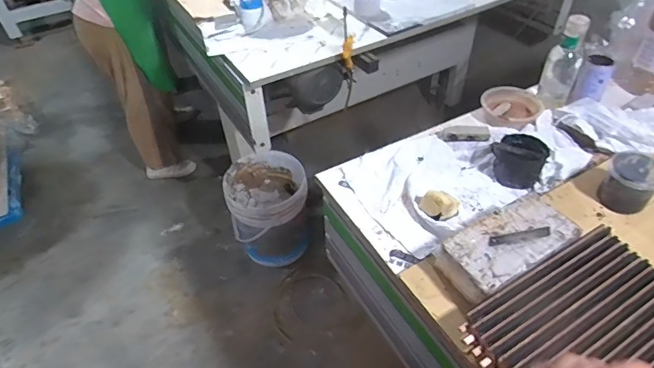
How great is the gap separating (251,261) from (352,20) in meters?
0.999

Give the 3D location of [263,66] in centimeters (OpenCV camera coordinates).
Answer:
(-16.8, -31.2, 118.0)

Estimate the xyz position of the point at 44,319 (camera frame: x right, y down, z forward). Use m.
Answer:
(-1.063, 0.509, 1.673)

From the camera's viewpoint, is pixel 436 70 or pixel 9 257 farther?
pixel 436 70

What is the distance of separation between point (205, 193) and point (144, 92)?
1.692ft

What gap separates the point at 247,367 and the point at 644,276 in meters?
1.236

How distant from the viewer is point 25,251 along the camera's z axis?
1.896 m

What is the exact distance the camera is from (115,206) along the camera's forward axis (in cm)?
205.4

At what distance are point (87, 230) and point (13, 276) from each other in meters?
0.318

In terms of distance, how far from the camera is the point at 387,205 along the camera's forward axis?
2.693 ft

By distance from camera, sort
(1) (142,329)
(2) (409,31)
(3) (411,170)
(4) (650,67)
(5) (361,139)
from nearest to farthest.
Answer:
(3) (411,170) → (4) (650,67) → (2) (409,31) → (1) (142,329) → (5) (361,139)

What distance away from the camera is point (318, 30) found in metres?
1.329

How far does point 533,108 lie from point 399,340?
0.604 metres

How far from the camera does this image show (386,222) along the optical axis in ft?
2.610

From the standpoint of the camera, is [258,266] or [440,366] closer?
[440,366]

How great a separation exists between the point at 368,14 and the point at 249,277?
3.491 ft

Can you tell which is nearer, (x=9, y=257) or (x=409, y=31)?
(x=409, y=31)

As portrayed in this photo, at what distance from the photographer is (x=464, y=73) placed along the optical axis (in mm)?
2193

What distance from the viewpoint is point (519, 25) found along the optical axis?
1.944 m

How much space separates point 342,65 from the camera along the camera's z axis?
1.303 metres

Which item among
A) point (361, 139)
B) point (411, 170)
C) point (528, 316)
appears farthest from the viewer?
point (361, 139)

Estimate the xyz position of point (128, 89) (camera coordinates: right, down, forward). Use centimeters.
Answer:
(-81.1, -38.5, 181.5)

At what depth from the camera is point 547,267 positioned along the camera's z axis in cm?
63.6
